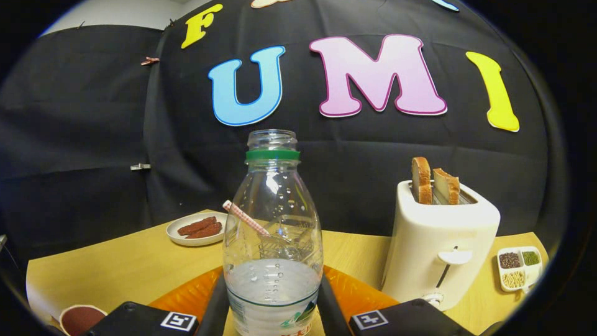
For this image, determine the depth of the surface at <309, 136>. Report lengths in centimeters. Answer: 54.5 centimeters
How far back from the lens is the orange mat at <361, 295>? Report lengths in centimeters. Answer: 8.7 centimeters
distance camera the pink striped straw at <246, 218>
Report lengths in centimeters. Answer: 9.4 centimeters
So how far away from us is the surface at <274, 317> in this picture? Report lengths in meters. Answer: 0.081 meters
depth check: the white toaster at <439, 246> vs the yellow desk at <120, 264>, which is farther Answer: The yellow desk
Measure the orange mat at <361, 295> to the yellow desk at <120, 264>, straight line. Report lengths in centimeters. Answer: 48.8 centimeters
